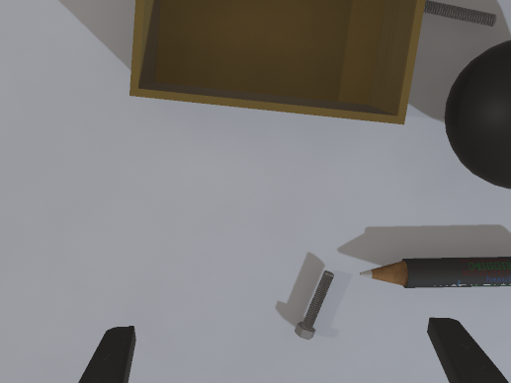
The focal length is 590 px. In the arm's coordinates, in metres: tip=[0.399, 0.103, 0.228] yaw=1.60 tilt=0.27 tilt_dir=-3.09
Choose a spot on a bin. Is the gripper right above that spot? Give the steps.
Bin: pixel (281, 31)
Where the gripper would land: (254, 174)
Offset right in the image ≈ 0.014 m
Offset up in the image ≈ 0.070 m
Image right, in the arm's axes = (cos(yaw), sin(yaw)) = (cos(1.60), sin(1.60)) = (-0.029, 1.000)
Image up, in the arm's axes = (-sin(yaw), cos(yaw)) = (-1.000, -0.029)
Move = offset right × image right + offset up × image up = 0.014 × (-0.029, 1.000) + 0.070 × (-1.000, -0.029) = (-0.070, 0.012) m
Goal = tip + move = (0.399, 0.103) + (-0.070, 0.012) = (0.329, 0.115) m
Length of the move = √((-0.070)² + 0.012²) = 0.071 m
Lined up (within 0.02 m)? 0.071 ≥ 0.02, so no
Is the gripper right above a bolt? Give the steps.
Bolt: pixel (314, 308)
Where the gripper would land: (254, 174)
Offset right in the image ≈ 0.030 m
Offset up in the image ≈ -0.072 m
Image right, in the arm's axes = (cos(yaw), sin(yaw)) = (cos(1.60), sin(1.60)) = (-0.029, 1.000)
Image up, in the arm's axes = (-sin(yaw), cos(yaw)) = (-1.000, -0.029)
Move = offset right × image right + offset up × image up = 0.030 × (-0.029, 1.000) + (-0.072) × (-1.000, -0.029) = (0.071, 0.032) m
Goal = tip + move = (0.399, 0.103) + (0.071, 0.032) = (0.470, 0.135) m
Length of the move = √(0.071² + 0.032²) = 0.078 m
Lined up (within 0.02 m)? 0.078 ≥ 0.02, so no
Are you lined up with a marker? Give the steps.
Marker: pixel (460, 271)
Where the gripper would land: (254, 174)
Offset right in the image ≈ 0.102 m
Offset up in the image ≈ -0.050 m
Image right, in the arm's axes = (cos(yaw), sin(yaw)) = (cos(1.60), sin(1.60)) = (-0.029, 1.000)
Image up, in the arm's axes = (-sin(yaw), cos(yaw)) = (-1.000, -0.029)
Move = offset right × image right + offset up × image up = 0.102 × (-0.029, 1.000) + (-0.050) × (-1.000, -0.029) = (0.047, 0.103) m
Goal = tip + move = (0.399, 0.103) + (0.047, 0.103) = (0.446, 0.206) m
Length of the move = √(0.047² + 0.103²) = 0.113 m
Lined up (within 0.02 m)? 0.113 ≥ 0.02, so no
